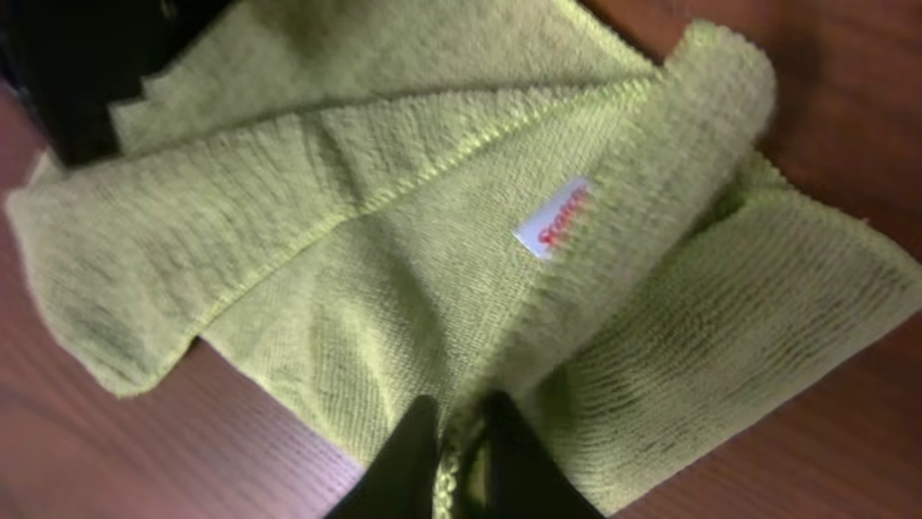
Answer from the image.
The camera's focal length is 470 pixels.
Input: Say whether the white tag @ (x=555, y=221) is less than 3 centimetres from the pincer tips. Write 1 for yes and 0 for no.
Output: 0
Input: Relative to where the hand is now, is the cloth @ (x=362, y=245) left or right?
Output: The cloth @ (x=362, y=245)? left.
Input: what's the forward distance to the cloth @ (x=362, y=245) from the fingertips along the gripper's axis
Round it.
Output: Close to 0.07 metres.
